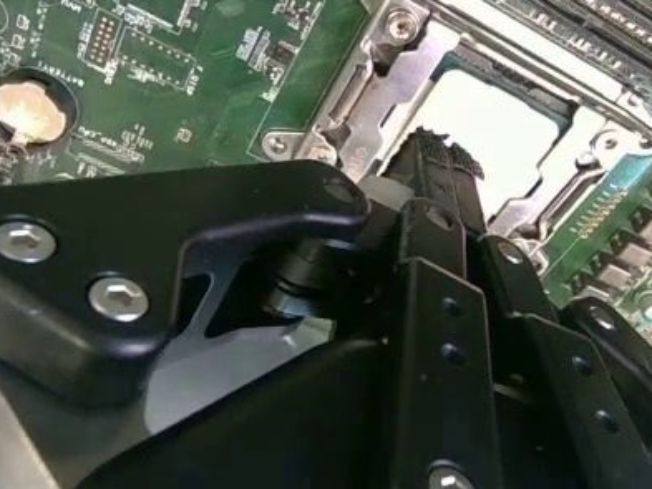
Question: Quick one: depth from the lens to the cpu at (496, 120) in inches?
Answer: I'd say 6.9 in.

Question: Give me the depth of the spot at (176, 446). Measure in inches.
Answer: 2.6 in or so.

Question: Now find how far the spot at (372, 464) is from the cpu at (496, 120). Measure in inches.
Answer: Approximately 5.1 in.

